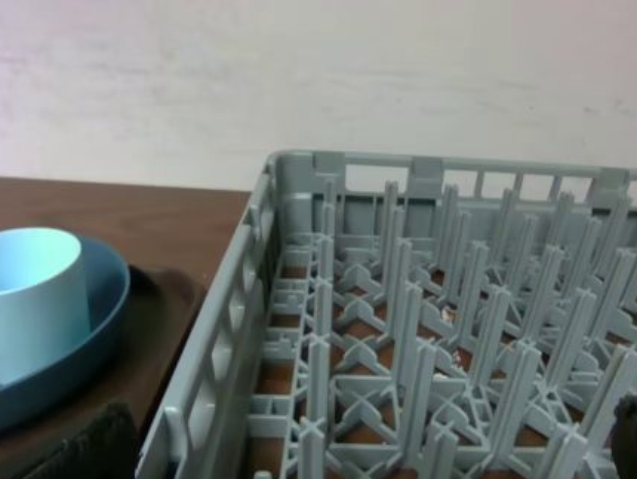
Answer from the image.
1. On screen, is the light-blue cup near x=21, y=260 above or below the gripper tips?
Above.
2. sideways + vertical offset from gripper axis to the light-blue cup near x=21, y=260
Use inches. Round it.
Left by 9 inches, then down by 2 inches.
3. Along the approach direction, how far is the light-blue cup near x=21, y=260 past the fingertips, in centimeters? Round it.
21 centimeters.
